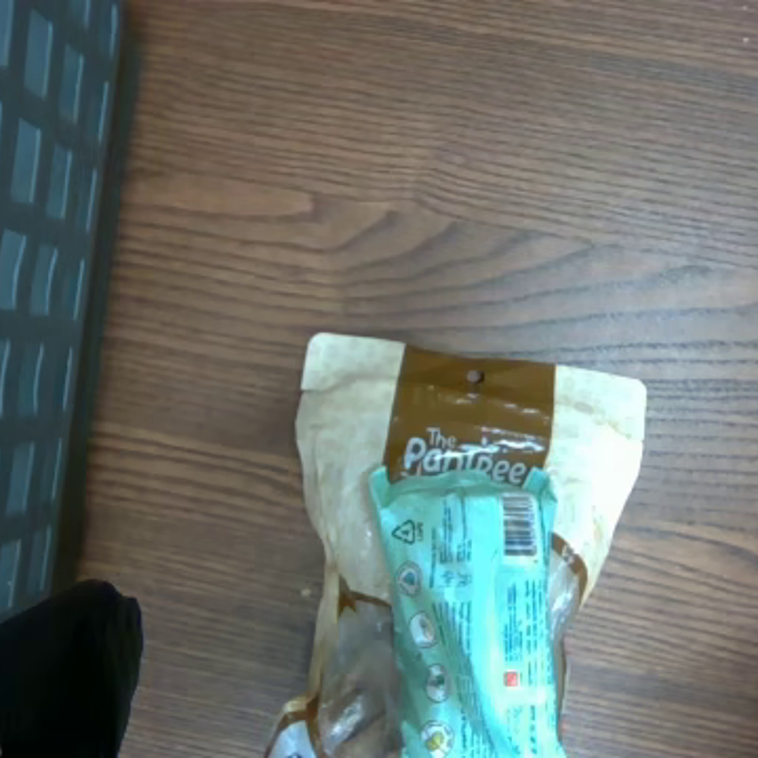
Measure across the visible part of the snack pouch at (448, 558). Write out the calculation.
Physical span ≈ 12.1 cm
Opposite edges: (324, 547), (599, 572)
Apparent span = √((599 − 324)² + (572 − 547)²) = 276 px
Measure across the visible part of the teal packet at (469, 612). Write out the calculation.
Physical span ≈ 6.0 cm
Opposite edges: (394, 615), (548, 610)
Apparent span = √((548 − 394)² + (615 − 610)²) = 154 px
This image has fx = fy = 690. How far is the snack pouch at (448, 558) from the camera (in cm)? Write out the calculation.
Distance from the camera = focal length × physical span / apparent span = 690 × 12.1 / 276 = 30.2 cm
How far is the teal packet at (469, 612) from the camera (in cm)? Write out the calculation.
Distance from the camera = focal length × physical span / apparent span = 690 × 6.0 / 154 = 26.9 cm
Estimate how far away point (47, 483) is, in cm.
26.4
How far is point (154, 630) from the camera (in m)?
0.317
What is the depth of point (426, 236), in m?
0.317
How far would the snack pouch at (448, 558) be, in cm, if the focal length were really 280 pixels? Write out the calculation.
Distance from the camera = focal length × physical span / apparent span = 280 × 12.1 / 276 = 12.3 cm
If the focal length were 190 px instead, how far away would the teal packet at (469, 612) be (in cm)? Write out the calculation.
Distance from the camera = focal length × physical span / apparent span = 190 × 6.0 / 154 = 7.4 cm
